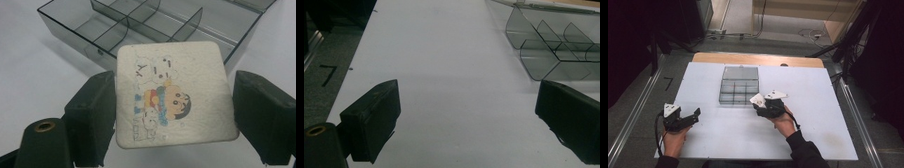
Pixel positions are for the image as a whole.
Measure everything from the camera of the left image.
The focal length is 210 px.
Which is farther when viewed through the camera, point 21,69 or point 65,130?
point 21,69

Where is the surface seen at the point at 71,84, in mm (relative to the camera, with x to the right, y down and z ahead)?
(-75, 1, 209)

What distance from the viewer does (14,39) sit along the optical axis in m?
0.255

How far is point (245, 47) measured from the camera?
0.219 meters

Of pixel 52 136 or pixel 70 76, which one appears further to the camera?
pixel 70 76

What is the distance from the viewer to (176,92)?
3.59 inches

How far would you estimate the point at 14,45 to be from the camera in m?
0.249

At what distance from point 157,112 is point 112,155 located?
95mm

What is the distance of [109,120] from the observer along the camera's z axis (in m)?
0.083

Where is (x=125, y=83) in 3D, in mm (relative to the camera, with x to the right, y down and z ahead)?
(-10, 0, 94)

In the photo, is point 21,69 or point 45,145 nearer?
point 45,145

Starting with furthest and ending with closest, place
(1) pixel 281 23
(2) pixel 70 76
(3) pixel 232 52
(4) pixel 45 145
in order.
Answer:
1. (1) pixel 281 23
2. (2) pixel 70 76
3. (3) pixel 232 52
4. (4) pixel 45 145

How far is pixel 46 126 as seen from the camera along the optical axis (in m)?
0.070

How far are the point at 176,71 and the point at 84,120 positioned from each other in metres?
0.047

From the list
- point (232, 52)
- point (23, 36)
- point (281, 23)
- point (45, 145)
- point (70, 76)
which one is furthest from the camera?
point (23, 36)

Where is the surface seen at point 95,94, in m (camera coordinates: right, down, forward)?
(-0.019, 0.004, 0.075)

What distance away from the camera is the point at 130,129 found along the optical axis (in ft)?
0.283

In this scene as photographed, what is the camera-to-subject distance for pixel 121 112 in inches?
3.52

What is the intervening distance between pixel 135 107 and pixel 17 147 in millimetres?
142

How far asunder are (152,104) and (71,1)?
0.634ft

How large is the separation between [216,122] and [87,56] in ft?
0.546

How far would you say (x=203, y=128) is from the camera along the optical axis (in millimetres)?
85
